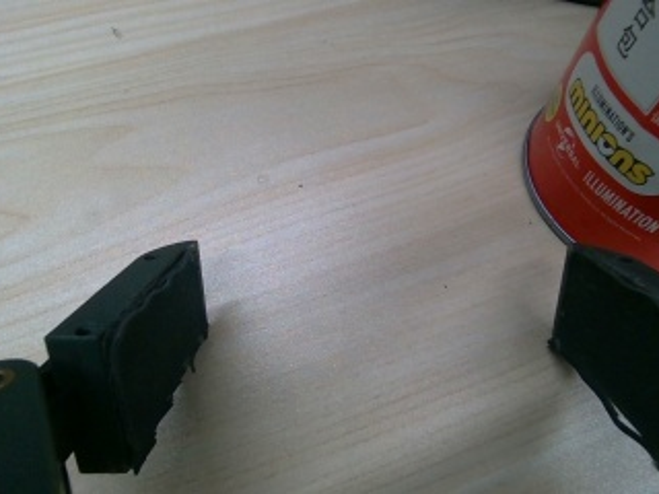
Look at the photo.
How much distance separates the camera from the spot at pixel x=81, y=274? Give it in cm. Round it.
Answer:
11 cm
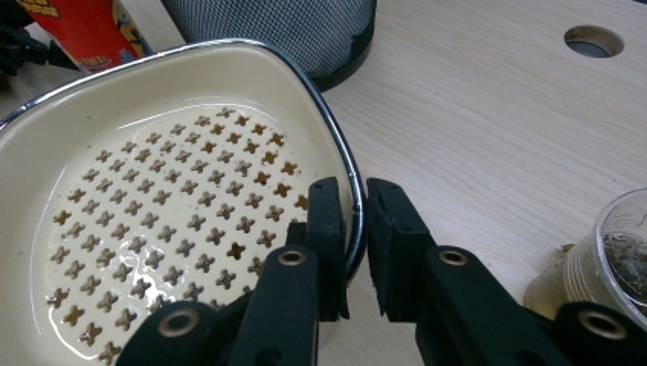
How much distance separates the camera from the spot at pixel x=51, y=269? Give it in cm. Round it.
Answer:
14 cm
